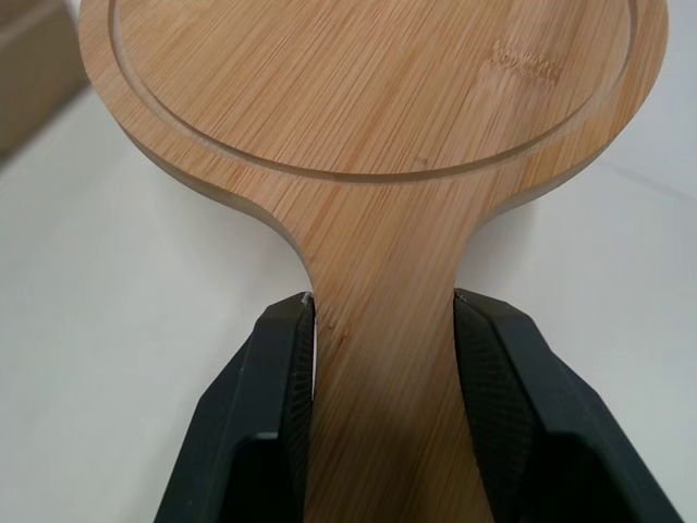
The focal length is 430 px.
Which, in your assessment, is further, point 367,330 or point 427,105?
point 427,105

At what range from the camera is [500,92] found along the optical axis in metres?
0.122

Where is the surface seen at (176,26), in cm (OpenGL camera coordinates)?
(-5.4, 7.4, -13.4)

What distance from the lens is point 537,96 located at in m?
0.120

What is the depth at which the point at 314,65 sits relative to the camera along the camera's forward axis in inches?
4.99

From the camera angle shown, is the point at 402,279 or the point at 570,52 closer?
the point at 402,279

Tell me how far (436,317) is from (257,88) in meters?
0.082

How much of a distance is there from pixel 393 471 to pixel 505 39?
12.5 cm

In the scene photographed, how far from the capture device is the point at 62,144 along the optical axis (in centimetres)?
22.7

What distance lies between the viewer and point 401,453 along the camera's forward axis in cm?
8.3

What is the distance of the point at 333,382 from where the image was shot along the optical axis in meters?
0.087

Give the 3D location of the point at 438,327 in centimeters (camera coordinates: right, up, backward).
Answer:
(2.0, -1.4, -9.3)

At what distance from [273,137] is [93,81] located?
0.059 m

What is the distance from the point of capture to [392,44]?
0.428 feet

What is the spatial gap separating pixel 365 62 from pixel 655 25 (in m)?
0.093

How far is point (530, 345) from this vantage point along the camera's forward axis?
6.9 cm

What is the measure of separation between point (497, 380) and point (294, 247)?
0.056 metres

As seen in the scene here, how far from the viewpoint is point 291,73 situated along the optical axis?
12.6 centimetres

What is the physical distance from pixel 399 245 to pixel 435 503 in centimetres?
5.4

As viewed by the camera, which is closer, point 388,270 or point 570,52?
point 388,270

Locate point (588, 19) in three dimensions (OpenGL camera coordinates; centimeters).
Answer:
(7.6, 7.7, -13.4)
